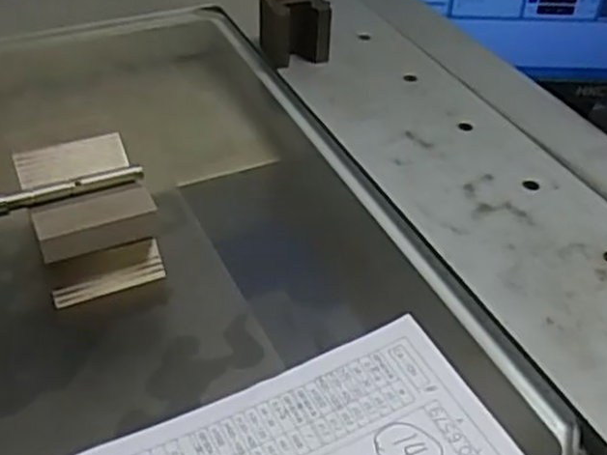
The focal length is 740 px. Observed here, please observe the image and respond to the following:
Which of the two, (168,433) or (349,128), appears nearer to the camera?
(168,433)

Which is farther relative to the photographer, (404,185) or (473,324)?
(404,185)

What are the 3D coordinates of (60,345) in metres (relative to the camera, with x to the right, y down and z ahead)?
(-0.081, 0.039, 0.248)

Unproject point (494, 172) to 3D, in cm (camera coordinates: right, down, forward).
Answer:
(8.5, -2.4, 32.5)

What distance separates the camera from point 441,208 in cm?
30.6

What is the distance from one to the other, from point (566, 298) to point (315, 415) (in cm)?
10.7

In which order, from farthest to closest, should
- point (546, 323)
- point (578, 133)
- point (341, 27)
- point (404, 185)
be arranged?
point (341, 27)
point (578, 133)
point (404, 185)
point (546, 323)

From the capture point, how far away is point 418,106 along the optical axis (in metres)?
0.364

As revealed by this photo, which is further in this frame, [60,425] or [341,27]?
[341,27]

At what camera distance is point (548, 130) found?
351 mm

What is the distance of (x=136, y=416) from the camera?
227 millimetres

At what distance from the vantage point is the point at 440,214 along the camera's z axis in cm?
30.3

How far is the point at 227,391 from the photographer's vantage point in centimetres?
23.6

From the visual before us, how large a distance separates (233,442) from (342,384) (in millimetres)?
39

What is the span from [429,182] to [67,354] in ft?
0.536

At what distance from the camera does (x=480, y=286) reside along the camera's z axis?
10.80 inches

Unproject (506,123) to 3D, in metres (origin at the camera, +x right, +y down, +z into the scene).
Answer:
(0.098, -0.050, 0.355)

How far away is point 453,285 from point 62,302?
0.458ft

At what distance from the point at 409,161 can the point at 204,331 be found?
12.9cm

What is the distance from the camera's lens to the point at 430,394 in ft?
0.764

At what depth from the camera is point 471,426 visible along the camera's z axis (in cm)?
22.4

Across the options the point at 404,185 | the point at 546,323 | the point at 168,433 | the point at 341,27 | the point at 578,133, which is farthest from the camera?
the point at 341,27

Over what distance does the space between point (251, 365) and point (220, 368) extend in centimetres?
1.0
